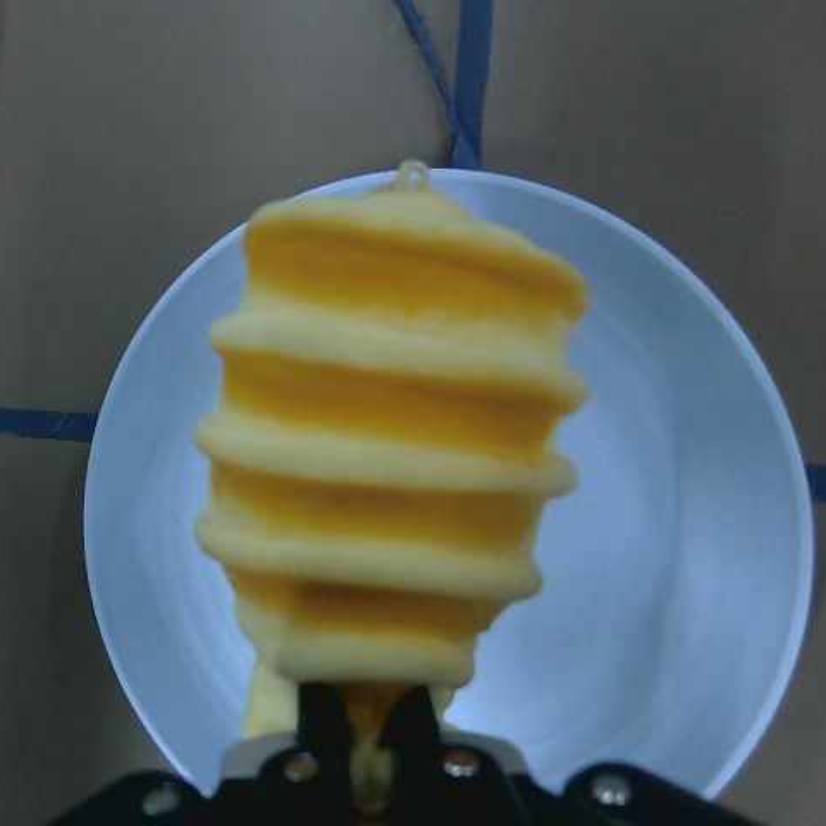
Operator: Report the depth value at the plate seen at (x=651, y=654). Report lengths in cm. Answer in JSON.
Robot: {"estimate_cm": 22.4}
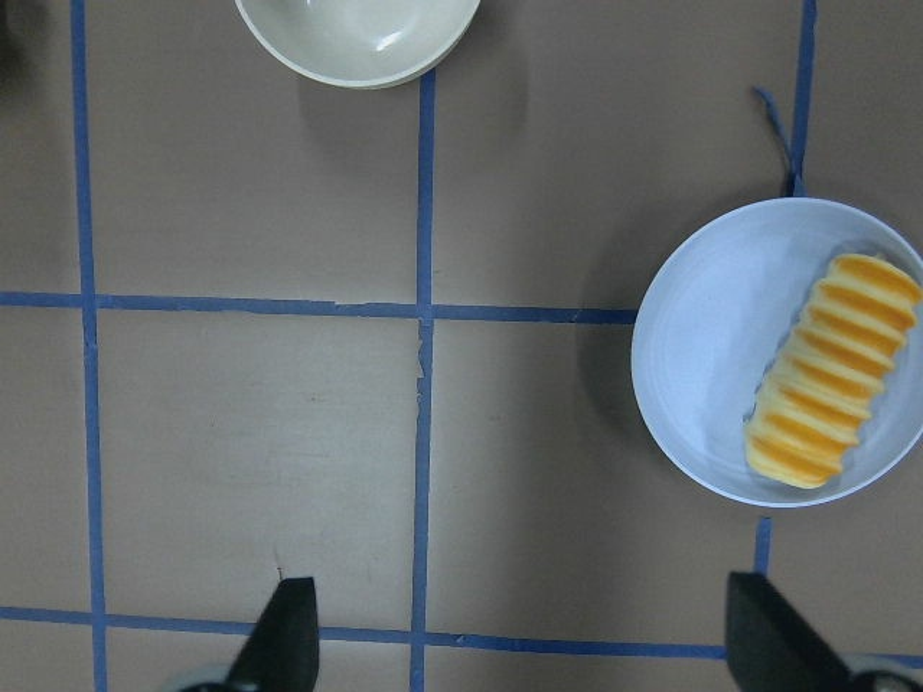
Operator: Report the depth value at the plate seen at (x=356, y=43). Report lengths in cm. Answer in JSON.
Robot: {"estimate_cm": 43.5}
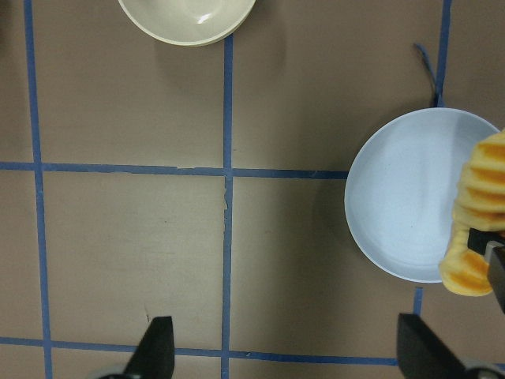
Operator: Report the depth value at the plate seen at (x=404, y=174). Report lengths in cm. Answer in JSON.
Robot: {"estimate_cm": 43.4}
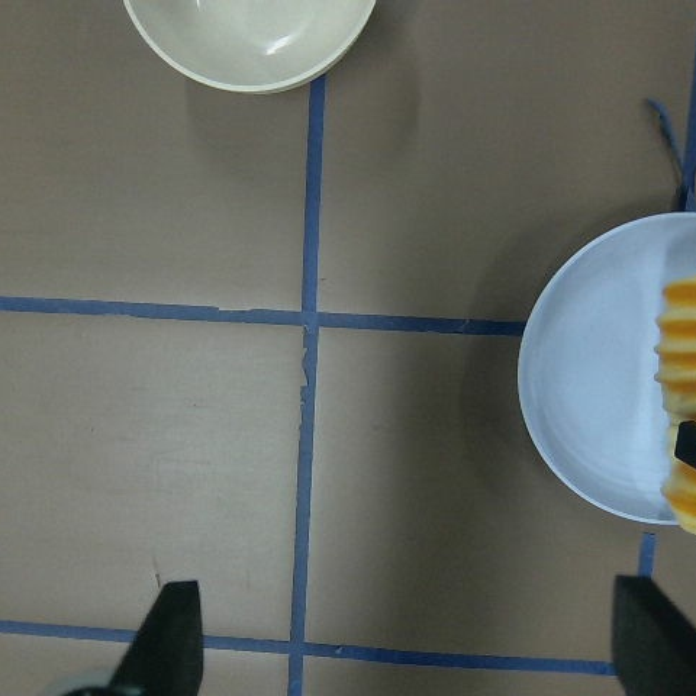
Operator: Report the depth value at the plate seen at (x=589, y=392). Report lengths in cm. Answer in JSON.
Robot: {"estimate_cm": 45.2}
